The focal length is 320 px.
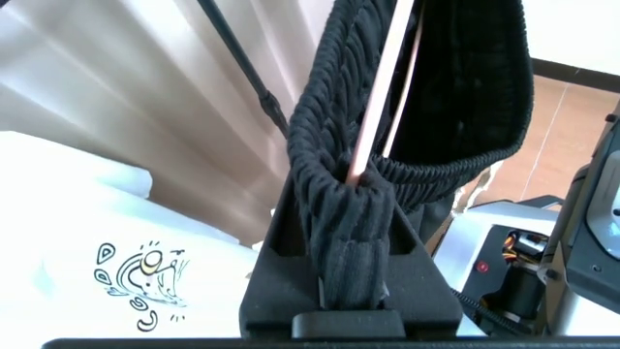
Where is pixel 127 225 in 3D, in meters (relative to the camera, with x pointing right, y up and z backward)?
(-0.298, -0.083, -0.522)

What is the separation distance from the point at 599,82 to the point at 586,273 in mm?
1477

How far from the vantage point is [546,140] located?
1.32 metres

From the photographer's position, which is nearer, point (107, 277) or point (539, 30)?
point (107, 277)

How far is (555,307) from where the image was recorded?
335 mm

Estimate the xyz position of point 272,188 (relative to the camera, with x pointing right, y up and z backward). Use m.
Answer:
(-0.128, -0.049, -1.217)

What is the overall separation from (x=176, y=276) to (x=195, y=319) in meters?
0.14

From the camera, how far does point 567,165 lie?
4.124 feet

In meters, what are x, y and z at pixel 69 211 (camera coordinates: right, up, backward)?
(-0.338, -0.052, -0.445)

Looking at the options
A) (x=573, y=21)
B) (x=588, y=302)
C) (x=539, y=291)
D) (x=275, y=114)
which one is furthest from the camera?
(x=573, y=21)

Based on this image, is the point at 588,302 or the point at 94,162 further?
the point at 94,162

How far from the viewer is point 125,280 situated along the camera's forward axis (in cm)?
52.1

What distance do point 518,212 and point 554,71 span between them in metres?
0.91

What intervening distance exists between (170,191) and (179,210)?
0.07m

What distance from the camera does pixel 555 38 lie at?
1318 mm

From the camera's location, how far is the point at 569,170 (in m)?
1.25

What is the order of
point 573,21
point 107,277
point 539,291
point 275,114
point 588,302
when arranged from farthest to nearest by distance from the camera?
point 573,21, point 539,291, point 275,114, point 107,277, point 588,302

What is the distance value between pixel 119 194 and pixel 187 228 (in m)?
0.21

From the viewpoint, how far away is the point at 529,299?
0.88m

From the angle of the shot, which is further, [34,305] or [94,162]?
[94,162]

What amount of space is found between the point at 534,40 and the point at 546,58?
0.357ft

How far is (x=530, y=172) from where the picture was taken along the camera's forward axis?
128.5 cm

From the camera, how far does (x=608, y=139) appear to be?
0.40 m
